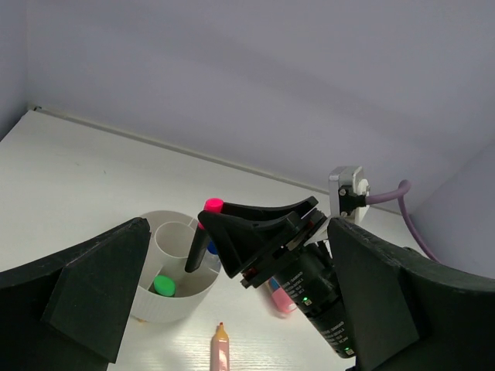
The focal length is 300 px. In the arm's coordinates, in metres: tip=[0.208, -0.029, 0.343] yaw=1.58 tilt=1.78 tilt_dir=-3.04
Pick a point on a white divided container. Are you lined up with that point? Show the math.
White divided container: at (172, 228)
Spot straight below the gripper: below the picture
Offset right in the picture ≈ -0.012 m
Offset up in the picture ≈ 0.192 m
Picture right, in the arm's axes = (cos(yaw), sin(yaw)) = (cos(1.58), sin(1.58)) = (-0.009, 1.000)
Picture up, in the arm's axes = (-sin(yaw), cos(yaw)) = (-1.000, -0.009)
Move = offset right · picture right + offset up · picture up = -0.012 · (-0.009, 1.000) + 0.192 · (-1.000, -0.009) = (-0.192, -0.014) m
New position = tip + move = (0.208, -0.029) + (-0.192, -0.014) = (0.016, -0.043) m
Length of the move = √((-0.192)² + (-0.014)²) = 0.193 m
Lined up (within 0.02 m)? 0.193 ≥ 0.02, so no
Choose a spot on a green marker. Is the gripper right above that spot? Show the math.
Green marker: at (164, 285)
Spot straight below the gripper: below the picture
Offset right in the picture ≈ -0.004 m
Offset up in the picture ≈ 0.109 m
Picture right, in the arm's axes = (cos(yaw), sin(yaw)) = (cos(1.58), sin(1.58)) = (-0.009, 1.000)
Picture up, in the arm's axes = (-sin(yaw), cos(yaw)) = (-1.000, -0.009)
Move = offset right · picture right + offset up · picture up = -0.004 · (-0.009, 1.000) + 0.109 · (-1.000, -0.009) = (-0.109, -0.005) m
New position = tip + move = (0.208, -0.029) + (-0.109, -0.005) = (0.099, -0.034) m
Length of the move = √((-0.109)² + (-0.005)²) = 0.109 m
Lined up (within 0.02 m)? 0.109 ≥ 0.02, so no
